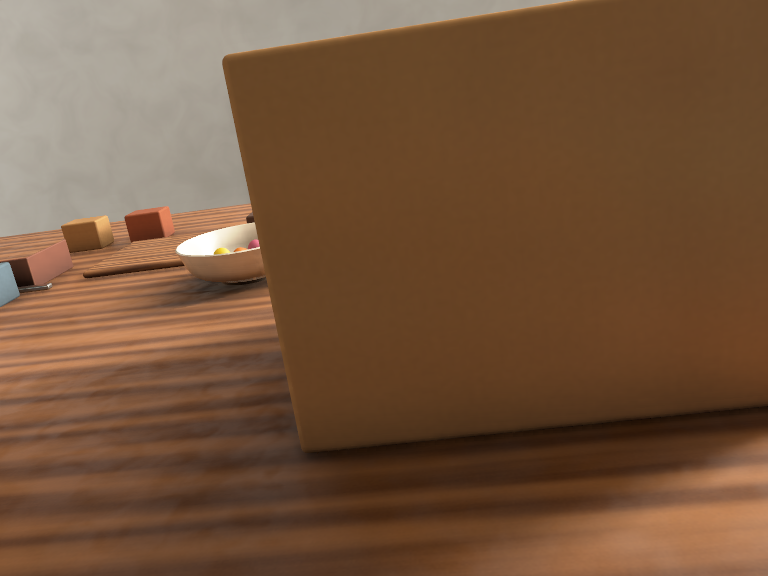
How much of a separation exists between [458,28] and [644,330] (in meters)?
0.213

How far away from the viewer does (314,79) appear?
0.373m

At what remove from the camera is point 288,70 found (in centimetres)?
37.2

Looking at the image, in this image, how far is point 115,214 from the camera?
6.043 meters

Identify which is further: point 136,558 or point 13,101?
point 13,101

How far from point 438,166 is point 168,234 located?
0.990 metres

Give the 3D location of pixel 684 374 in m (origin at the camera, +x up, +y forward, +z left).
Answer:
(-0.055, 0.420, -0.190)

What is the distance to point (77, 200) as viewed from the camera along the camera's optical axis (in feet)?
19.743

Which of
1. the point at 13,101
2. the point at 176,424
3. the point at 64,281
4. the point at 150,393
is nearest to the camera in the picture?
the point at 176,424

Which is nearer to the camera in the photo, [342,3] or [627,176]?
[627,176]

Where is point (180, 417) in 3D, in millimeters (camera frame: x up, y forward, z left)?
(-104, 533, 163)

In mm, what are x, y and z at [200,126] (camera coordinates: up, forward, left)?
(1402, 5764, 1593)

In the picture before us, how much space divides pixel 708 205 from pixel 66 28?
6275mm

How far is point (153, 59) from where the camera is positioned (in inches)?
220.70

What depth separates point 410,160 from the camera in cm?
38.5

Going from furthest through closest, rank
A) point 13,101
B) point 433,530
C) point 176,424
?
point 13,101
point 176,424
point 433,530

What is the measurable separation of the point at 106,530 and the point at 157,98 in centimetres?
586.8

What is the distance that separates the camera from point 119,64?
18.473ft

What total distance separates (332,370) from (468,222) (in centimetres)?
12.9

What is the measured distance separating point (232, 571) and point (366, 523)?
76 mm

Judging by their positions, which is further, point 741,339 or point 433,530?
point 741,339

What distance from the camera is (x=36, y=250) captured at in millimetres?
1342

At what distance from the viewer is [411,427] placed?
1.443 ft
